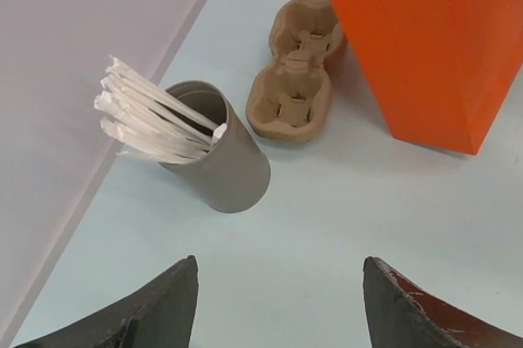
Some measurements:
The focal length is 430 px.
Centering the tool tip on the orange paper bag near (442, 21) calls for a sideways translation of 12.8 centimeters to the right.
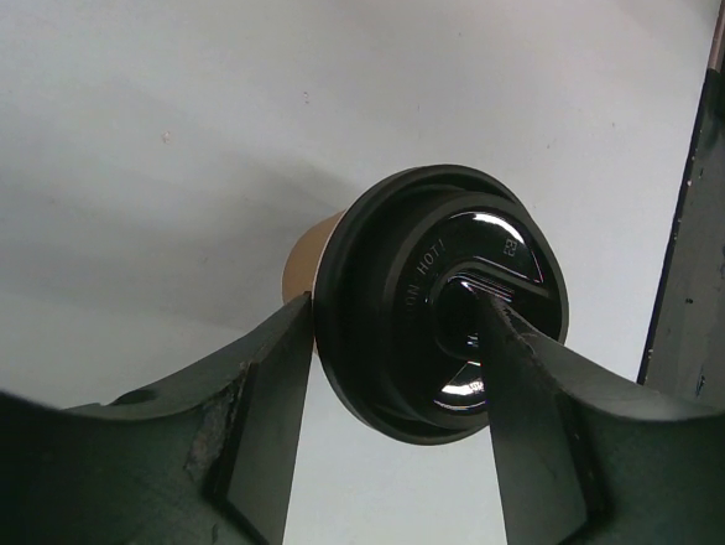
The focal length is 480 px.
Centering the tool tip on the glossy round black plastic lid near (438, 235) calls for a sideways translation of 1.2 centimeters to the right.
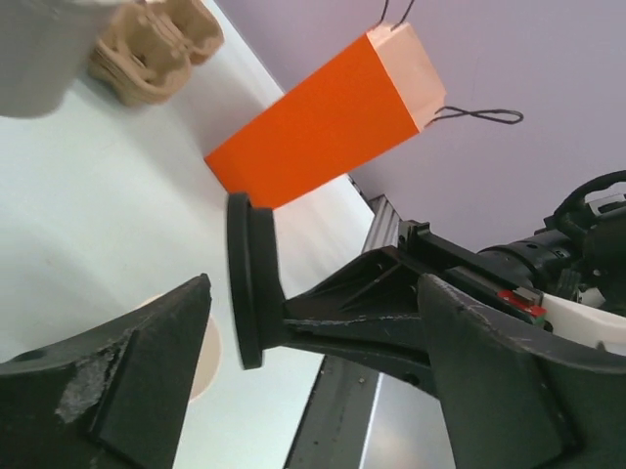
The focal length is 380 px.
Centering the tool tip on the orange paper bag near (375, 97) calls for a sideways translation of 6.2 centimeters to the right.
